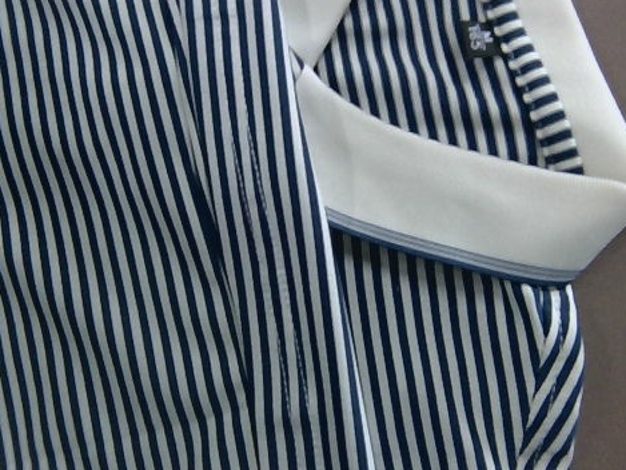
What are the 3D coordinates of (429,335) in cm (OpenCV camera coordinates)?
(3.9, 3.4, 21.1)

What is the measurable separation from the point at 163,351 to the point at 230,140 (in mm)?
78

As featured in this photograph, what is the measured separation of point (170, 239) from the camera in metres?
0.219

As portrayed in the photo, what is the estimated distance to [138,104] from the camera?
0.220 metres

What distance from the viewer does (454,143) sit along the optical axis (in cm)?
22.2

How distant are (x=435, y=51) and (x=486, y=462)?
0.472 ft

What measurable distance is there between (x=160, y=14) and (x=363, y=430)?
0.164 m

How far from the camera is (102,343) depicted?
0.216 meters

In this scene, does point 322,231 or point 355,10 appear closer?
point 322,231

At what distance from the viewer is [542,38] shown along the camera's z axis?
0.220m

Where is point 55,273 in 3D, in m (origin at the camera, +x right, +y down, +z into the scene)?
(-0.093, 0.014, 0.218)

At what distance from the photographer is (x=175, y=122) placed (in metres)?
0.219

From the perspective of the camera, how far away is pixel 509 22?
0.221m

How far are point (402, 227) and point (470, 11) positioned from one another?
0.082 metres

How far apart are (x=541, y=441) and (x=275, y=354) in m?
0.093

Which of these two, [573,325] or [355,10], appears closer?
[573,325]

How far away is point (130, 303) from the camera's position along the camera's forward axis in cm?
21.9

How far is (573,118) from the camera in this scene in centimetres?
21.2

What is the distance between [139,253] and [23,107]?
2.76 inches

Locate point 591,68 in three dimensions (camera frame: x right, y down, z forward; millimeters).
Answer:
(97, -58, 218)
